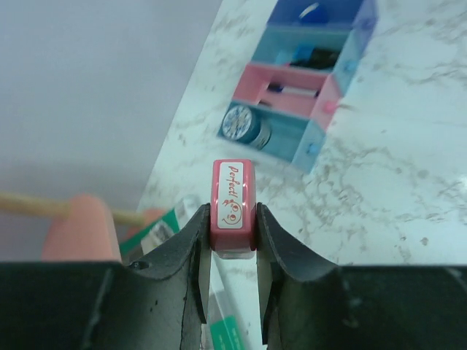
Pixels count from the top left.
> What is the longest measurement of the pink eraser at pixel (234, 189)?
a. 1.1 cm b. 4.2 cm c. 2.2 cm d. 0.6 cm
b
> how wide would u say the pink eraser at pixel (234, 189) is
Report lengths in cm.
1.9 cm
